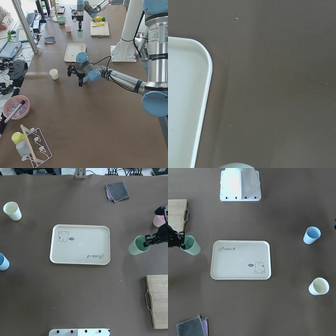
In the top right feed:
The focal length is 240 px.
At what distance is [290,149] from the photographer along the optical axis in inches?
9.40

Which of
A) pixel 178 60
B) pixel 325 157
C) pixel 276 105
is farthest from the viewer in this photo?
pixel 178 60

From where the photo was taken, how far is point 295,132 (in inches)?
9.44

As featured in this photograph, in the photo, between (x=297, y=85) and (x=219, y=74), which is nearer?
(x=297, y=85)

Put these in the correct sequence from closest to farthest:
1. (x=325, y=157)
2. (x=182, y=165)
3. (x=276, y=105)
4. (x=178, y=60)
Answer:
(x=325, y=157) → (x=276, y=105) → (x=182, y=165) → (x=178, y=60)

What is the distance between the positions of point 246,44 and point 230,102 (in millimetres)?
68

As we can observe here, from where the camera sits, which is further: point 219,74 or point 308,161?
point 219,74

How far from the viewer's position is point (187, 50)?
0.289 meters

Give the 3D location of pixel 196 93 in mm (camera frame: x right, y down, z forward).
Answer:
(-66, 11, 279)

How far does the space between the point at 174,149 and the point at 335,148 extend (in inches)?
7.19

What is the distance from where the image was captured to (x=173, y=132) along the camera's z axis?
28.2cm

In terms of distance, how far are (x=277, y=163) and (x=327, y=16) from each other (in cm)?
16.1

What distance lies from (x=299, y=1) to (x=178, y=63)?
159mm

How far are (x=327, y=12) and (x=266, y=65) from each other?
0.083m

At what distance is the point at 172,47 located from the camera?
297 millimetres

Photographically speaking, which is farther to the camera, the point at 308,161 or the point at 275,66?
the point at 275,66

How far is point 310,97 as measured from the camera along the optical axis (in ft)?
0.788

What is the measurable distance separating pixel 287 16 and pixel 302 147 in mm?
140

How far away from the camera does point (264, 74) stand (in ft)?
0.848

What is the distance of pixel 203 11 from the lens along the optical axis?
29.3cm

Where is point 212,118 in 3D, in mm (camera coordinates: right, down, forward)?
(-45, 40, 270)

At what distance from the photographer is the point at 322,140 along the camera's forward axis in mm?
231

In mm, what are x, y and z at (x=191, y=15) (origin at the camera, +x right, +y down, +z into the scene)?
(-75, -85, 298)
